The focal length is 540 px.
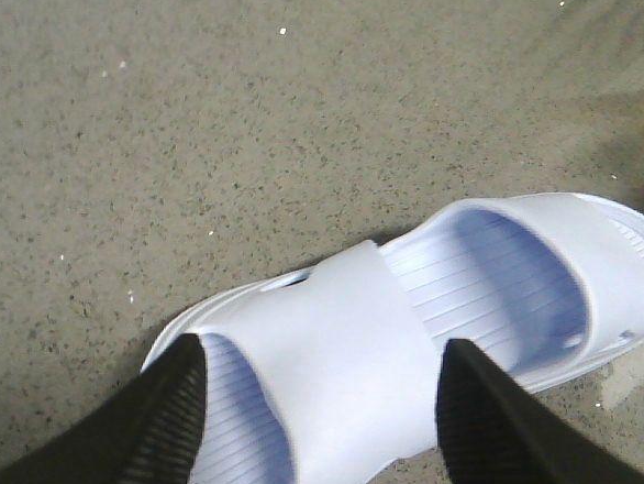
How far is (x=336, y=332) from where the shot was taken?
0.22 meters

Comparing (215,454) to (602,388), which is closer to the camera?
(215,454)

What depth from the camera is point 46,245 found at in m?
0.24

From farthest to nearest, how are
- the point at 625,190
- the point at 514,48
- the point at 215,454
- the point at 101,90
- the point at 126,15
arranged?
1. the point at 514,48
2. the point at 625,190
3. the point at 126,15
4. the point at 101,90
5. the point at 215,454

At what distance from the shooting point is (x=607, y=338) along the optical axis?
239 millimetres

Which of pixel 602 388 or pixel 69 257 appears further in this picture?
pixel 602 388

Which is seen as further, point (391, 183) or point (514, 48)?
point (514, 48)

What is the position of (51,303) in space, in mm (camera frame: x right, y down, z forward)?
(-113, 25, 230)

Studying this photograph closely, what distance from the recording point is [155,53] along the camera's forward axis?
0.32 m

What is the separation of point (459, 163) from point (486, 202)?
145 mm

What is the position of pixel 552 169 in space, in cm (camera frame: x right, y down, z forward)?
(19.3, -6.0, 45.1)

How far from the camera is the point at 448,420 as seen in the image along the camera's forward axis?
10.7 centimetres

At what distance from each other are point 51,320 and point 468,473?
0.19 m

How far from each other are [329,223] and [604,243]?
0.476 ft

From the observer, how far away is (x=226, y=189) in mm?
296

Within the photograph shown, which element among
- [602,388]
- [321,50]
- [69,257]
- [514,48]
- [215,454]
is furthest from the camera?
[514,48]

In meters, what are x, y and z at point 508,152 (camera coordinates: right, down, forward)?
(0.151, -0.073, 0.436)

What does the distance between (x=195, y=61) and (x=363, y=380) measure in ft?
0.73

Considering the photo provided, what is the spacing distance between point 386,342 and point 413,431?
0.04m

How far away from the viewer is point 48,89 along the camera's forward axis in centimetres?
27.6

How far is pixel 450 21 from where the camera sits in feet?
1.62

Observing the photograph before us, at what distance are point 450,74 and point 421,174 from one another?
0.421 feet

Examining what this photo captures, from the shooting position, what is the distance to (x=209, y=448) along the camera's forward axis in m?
0.20
